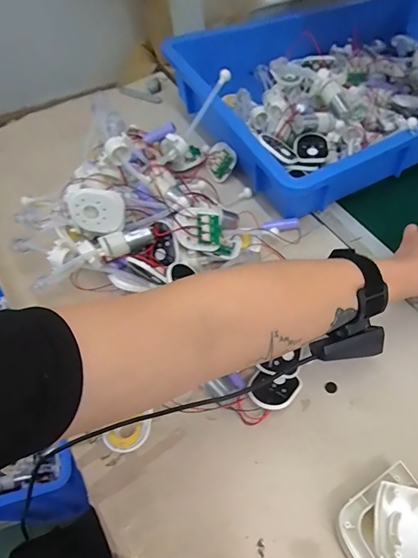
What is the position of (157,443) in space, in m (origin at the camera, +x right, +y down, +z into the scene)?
(-0.053, 0.168, 0.385)

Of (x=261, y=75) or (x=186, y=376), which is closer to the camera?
(x=186, y=376)

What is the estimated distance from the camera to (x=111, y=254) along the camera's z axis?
0.481 m

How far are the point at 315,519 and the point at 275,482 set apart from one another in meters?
0.050

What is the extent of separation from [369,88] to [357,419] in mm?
566

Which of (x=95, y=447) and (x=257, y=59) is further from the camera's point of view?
(x=257, y=59)

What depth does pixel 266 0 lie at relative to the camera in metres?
0.826

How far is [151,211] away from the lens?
0.504m

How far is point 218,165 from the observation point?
0.649 meters

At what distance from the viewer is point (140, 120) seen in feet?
2.742

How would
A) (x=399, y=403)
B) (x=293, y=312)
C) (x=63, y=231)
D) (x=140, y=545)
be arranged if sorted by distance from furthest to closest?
(x=63, y=231), (x=399, y=403), (x=140, y=545), (x=293, y=312)

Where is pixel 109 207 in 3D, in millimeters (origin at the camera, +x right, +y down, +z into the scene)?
(-110, -75, 485)

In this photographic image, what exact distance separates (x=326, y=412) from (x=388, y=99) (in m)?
0.557

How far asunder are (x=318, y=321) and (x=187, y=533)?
0.227 meters

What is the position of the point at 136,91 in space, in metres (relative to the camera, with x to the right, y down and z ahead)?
(-0.130, -0.343, 0.846)

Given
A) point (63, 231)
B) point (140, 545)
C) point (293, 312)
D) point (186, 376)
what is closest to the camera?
point (186, 376)

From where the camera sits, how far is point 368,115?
65.6cm

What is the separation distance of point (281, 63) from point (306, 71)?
7.3 cm

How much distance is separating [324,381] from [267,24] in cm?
66.3

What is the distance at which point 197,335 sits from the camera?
0.254 m

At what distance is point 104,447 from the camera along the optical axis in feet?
1.269

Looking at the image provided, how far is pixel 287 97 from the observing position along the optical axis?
0.666 meters

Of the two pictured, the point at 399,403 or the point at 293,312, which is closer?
the point at 293,312
